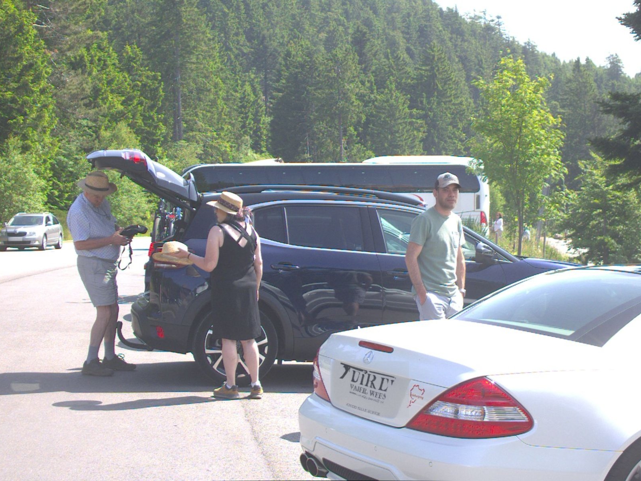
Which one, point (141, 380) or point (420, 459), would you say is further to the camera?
point (141, 380)

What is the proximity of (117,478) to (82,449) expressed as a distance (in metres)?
0.87

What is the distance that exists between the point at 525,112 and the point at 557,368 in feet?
70.7

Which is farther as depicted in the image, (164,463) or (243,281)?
(243,281)

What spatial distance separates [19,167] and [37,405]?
64.0 meters

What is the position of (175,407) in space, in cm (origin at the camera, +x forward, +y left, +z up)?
(1033, 109, -124)

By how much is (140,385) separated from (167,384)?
27 centimetres

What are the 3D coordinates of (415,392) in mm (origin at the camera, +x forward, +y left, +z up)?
(5697, -394, -627)

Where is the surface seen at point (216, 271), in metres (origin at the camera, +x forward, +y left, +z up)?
(10.45, 0.79, -0.23)

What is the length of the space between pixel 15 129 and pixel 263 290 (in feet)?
234

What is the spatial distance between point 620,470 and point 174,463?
3482mm

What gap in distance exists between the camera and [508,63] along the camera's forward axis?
27175mm

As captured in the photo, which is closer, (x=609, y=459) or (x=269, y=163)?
(x=609, y=459)

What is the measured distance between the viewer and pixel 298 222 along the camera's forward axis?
37.9 feet

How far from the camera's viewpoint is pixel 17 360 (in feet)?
42.9

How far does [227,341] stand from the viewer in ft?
34.6

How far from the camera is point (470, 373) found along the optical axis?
5450mm

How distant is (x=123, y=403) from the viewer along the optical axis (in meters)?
10.4

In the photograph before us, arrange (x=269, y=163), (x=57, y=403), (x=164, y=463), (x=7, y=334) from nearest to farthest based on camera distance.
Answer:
(x=164, y=463), (x=57, y=403), (x=7, y=334), (x=269, y=163)

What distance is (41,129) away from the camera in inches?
3096

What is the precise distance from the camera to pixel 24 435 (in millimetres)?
9128

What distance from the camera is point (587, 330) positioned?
551cm

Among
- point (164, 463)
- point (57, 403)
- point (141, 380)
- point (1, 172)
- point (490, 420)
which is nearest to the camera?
point (490, 420)
